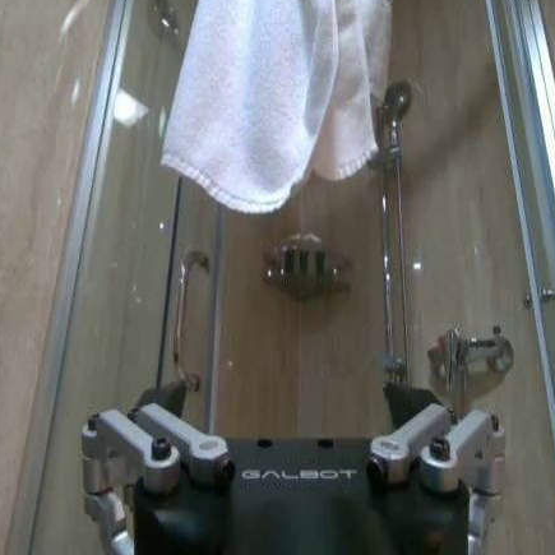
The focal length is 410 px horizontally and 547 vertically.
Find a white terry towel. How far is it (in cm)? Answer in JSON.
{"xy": [283, 66], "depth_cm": 58.0}
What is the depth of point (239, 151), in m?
0.556
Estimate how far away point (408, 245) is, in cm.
135.7
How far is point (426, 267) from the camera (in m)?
1.301
